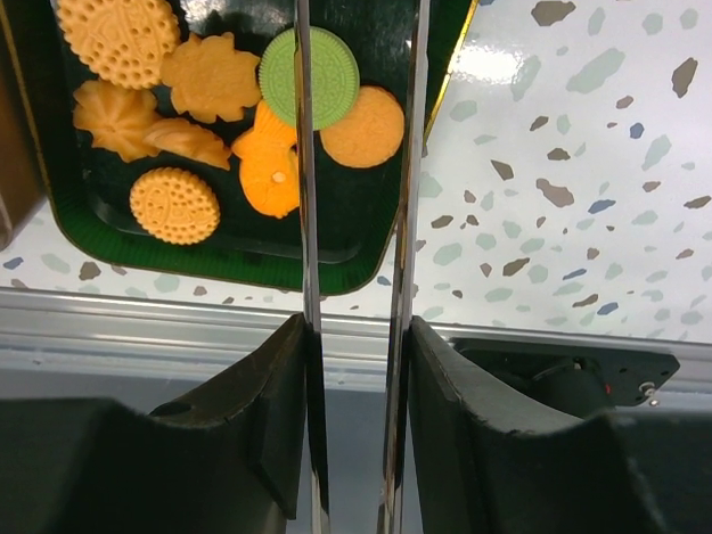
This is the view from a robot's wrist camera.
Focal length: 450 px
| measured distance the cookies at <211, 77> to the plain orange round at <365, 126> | 0.074 meters |
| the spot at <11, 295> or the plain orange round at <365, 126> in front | the plain orange round at <365, 126> |
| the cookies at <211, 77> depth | 0.197 meters |
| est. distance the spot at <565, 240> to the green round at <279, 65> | 0.208 meters |
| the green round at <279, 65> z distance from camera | 0.199 meters |
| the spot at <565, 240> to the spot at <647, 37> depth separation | 0.082 meters |
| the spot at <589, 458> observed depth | 0.038 meters |
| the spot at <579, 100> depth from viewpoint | 0.229 meters |
